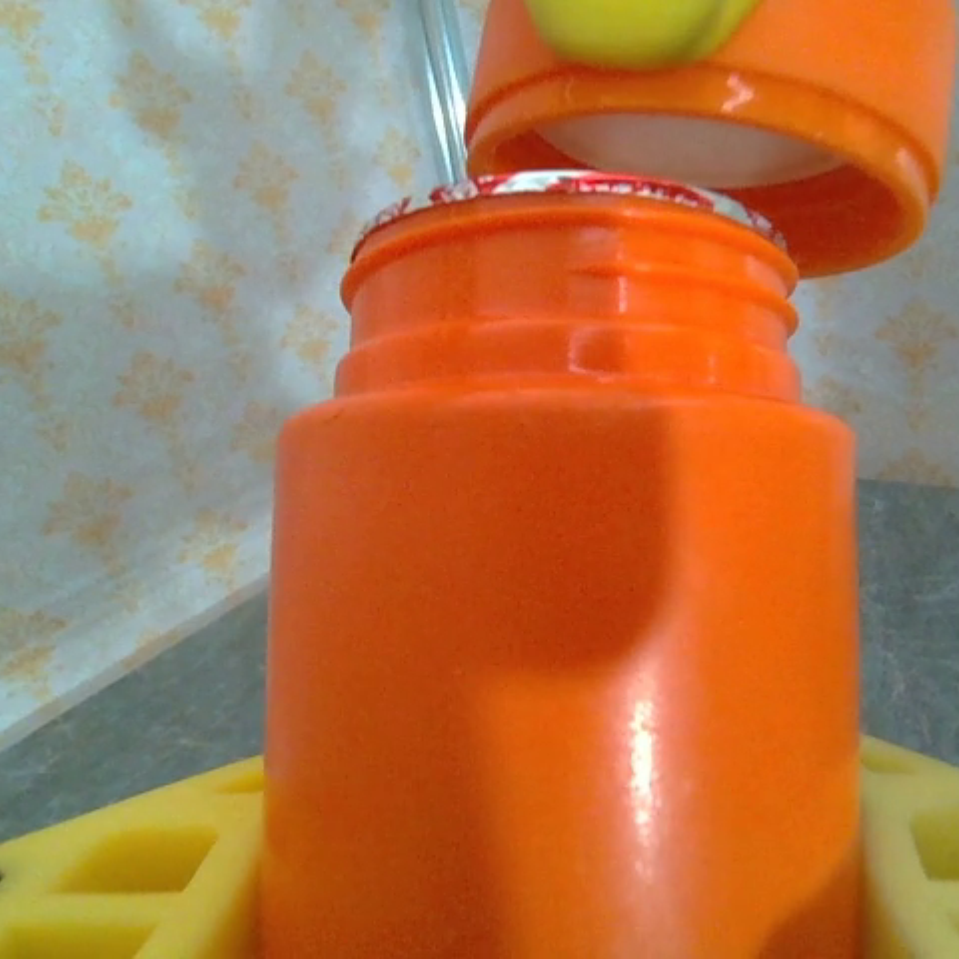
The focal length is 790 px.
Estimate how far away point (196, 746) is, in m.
0.432
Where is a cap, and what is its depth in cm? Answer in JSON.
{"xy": [814, 118], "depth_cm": 6.8}
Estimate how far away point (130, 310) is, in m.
0.541
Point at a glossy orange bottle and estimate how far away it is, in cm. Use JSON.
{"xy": [564, 710], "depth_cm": 5.1}
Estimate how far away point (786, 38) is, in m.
0.065
